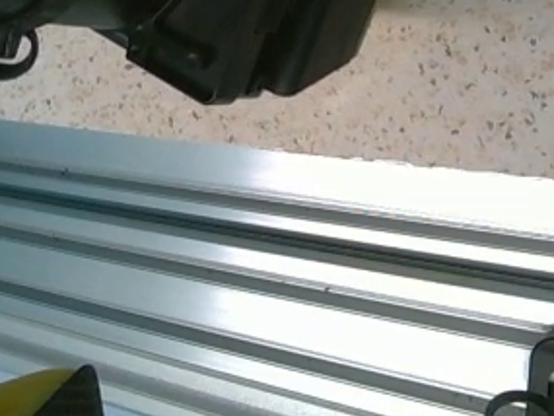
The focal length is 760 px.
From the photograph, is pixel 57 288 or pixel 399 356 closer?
pixel 399 356

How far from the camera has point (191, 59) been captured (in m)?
0.202

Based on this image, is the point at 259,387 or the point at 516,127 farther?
the point at 259,387

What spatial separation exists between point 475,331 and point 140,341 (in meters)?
0.161

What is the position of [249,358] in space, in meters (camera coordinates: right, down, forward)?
(-0.011, 0.064, 0.339)

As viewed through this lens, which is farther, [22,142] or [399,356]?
[22,142]

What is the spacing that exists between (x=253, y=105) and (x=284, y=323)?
0.302 feet

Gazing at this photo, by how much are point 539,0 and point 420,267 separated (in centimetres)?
10.8

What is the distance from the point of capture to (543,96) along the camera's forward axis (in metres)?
0.257

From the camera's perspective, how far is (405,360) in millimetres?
302

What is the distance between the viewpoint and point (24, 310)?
40.6 cm

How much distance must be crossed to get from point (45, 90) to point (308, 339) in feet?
0.576

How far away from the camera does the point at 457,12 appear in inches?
10.49

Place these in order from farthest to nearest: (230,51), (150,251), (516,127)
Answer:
(150,251) → (516,127) → (230,51)

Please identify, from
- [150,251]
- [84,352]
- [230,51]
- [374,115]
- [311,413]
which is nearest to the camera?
[230,51]

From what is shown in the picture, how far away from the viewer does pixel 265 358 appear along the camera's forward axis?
1.100 ft

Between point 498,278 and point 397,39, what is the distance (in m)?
0.096

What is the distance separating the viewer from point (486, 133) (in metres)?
0.269

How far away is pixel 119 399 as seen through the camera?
38.1cm

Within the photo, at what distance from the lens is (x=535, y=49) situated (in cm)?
25.5

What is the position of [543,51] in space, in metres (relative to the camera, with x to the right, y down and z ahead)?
(0.092, -0.054, 0.254)

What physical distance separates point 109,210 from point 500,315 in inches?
7.43

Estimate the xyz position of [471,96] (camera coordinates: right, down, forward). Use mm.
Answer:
(70, -40, 270)
